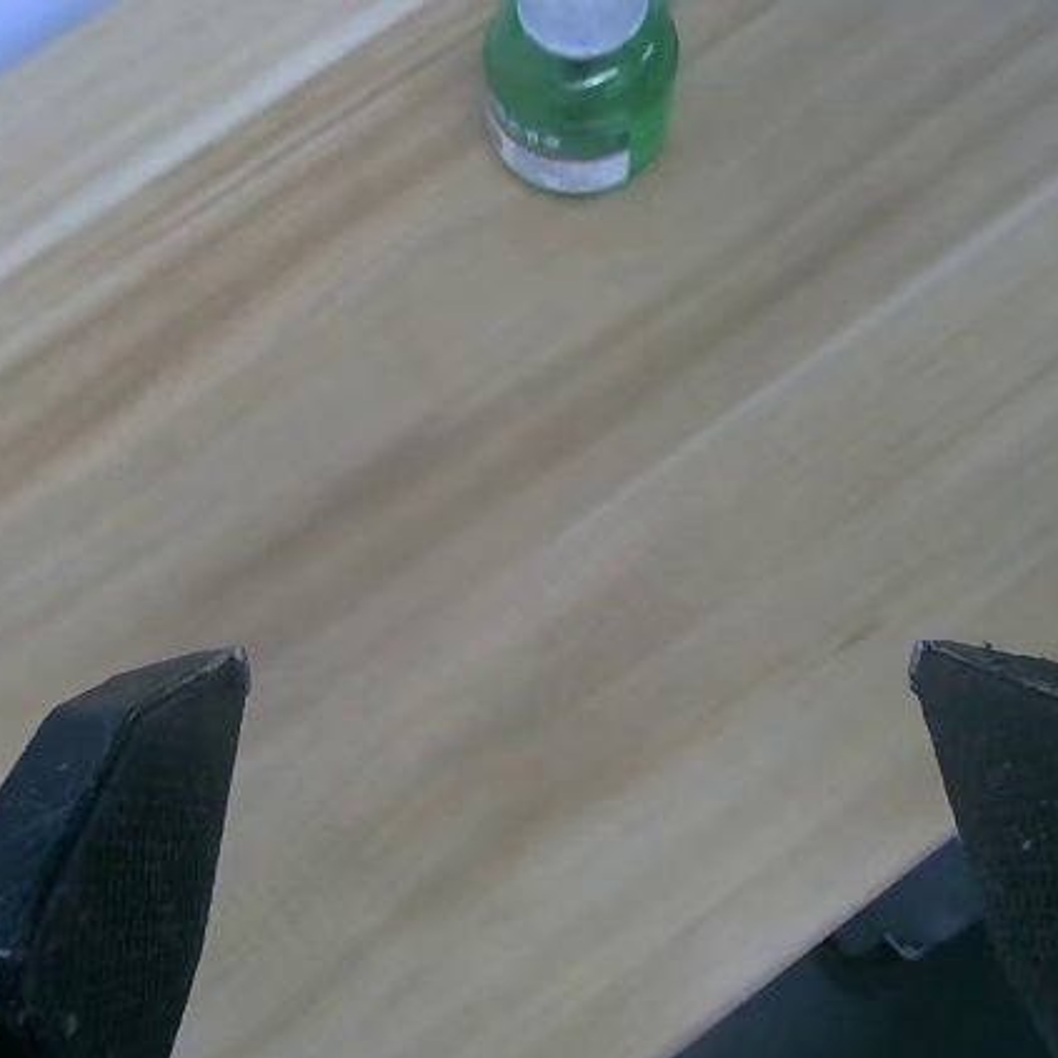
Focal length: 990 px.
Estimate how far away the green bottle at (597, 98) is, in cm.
21.6
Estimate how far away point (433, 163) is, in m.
0.252
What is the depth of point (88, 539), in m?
0.238
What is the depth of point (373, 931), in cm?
21.3
